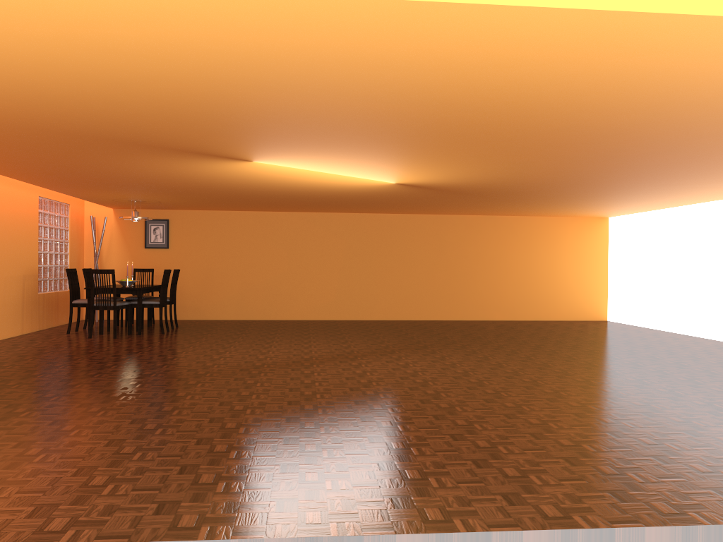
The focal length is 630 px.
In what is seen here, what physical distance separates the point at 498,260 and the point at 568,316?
1507 mm

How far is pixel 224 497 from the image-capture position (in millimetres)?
2315

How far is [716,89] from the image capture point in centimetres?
295

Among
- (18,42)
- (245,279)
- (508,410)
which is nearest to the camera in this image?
(18,42)

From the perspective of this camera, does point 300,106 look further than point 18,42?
Yes

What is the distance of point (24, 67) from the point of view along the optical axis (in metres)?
2.73

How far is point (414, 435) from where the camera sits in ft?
10.5

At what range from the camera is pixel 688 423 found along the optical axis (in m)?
3.50

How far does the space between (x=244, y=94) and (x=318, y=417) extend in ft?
5.90

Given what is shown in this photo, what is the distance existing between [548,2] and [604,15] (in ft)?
0.71

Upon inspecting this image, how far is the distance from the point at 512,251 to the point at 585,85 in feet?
24.6

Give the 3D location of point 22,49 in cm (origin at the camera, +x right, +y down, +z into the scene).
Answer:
(-135, -88, 250)

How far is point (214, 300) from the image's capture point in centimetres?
981

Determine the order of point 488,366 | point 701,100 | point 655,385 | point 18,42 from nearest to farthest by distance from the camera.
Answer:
1. point 18,42
2. point 701,100
3. point 655,385
4. point 488,366

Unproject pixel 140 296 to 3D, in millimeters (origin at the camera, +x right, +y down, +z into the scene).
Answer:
(-2675, 303, 7566)

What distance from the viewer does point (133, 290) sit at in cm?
757

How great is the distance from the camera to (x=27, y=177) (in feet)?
20.4

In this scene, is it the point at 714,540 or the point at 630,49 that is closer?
the point at 714,540

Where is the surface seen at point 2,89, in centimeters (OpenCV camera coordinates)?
(-176, -89, 308)

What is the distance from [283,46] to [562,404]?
110 inches

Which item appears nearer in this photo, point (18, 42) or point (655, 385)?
point (18, 42)

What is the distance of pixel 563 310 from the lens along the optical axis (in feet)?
33.9

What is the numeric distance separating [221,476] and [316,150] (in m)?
2.72
